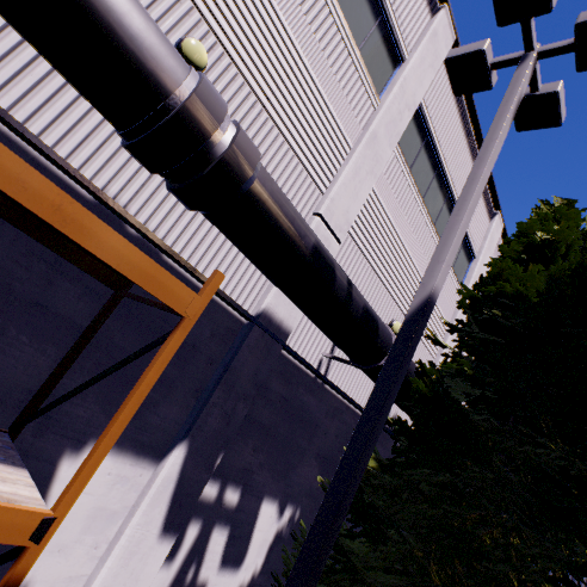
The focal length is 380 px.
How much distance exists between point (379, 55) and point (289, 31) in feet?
10.1

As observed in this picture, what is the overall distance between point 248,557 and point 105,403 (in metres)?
4.89

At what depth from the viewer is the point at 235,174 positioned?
14.6 ft

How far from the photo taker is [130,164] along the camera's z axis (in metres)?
5.23

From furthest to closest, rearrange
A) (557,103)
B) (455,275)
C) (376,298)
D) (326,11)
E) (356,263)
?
(455,275)
(376,298)
(356,263)
(326,11)
(557,103)

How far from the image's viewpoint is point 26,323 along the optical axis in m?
4.71

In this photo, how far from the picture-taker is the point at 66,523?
211 inches

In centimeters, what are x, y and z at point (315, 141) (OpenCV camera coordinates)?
(46, -302, 752)

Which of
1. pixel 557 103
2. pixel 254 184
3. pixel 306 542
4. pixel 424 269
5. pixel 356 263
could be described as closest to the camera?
pixel 306 542

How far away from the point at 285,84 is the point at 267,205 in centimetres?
324

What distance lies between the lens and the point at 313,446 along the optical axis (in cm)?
891

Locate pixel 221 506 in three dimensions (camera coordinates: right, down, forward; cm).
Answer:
(-131, 394, 723)

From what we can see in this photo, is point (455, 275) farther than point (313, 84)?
Yes

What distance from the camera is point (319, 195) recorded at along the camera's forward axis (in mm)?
7818

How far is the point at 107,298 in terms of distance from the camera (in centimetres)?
530

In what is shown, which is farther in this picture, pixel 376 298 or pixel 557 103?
pixel 376 298

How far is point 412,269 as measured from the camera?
11.0m

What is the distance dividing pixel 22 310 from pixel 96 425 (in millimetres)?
1839

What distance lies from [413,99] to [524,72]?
15.2ft

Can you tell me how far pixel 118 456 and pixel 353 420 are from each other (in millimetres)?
5980

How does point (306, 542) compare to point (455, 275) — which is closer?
point (306, 542)

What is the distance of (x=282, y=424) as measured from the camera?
8058 millimetres

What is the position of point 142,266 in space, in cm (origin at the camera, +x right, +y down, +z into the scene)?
(-136, -25, 358)
